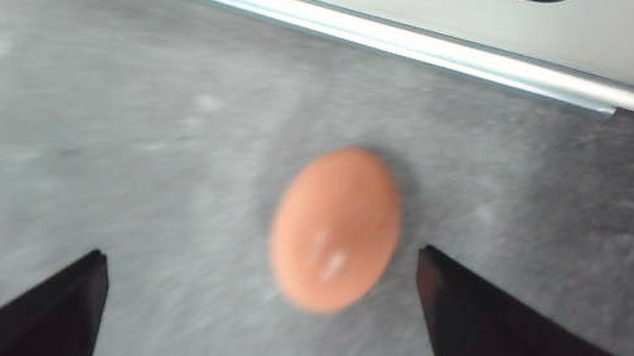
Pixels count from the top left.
would the egg be more than 0.029 m across
yes

how far away is the egg from the camera in this shot
Round it.
0.19 m

